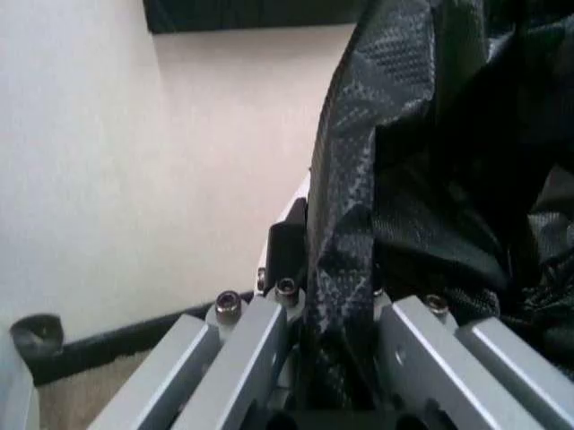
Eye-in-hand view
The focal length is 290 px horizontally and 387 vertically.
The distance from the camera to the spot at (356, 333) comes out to eight centimetres.
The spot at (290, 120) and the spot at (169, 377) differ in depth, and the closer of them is the spot at (169, 377).
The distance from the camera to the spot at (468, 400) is six centimetres.
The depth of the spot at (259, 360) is seven centimetres.
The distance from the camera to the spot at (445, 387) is six centimetres.
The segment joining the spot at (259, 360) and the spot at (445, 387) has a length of four centimetres.
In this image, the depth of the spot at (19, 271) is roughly forty-two centimetres.
